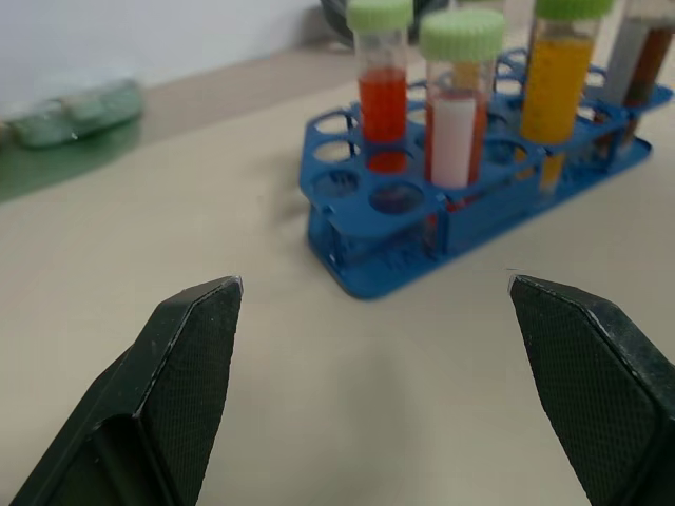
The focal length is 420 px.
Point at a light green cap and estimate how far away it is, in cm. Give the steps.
Location: (454, 36)
Edges: (420, 35), (503, 35)
Apparent size = 503 − 420 = 83 px
Actual size ≈ 3.4 cm
Distance from the camera = focal length × actual size ÷ apparent size = 420 × 3.4 ÷ 83 = 17.2 cm
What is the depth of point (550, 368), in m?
0.085
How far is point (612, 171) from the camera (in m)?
0.278
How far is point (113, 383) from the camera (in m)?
0.061
